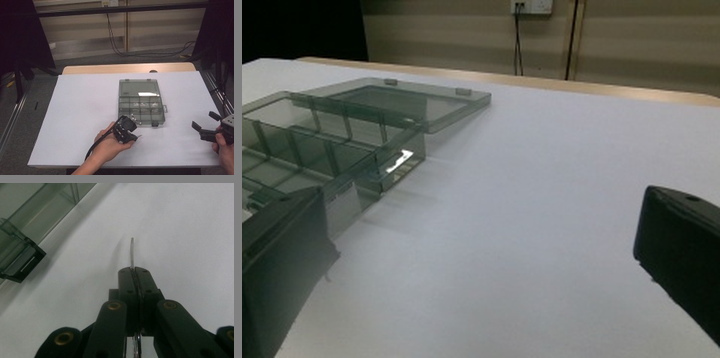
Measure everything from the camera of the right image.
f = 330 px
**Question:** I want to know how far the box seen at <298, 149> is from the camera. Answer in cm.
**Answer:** 27.1

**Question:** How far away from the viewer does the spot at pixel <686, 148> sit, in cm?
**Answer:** 29.9

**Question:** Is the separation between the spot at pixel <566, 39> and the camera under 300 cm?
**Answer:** yes

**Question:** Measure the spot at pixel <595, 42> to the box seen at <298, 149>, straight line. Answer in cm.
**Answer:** 143.7

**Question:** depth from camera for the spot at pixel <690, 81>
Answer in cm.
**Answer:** 140.1

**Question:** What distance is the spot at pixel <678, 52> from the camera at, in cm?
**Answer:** 135.9

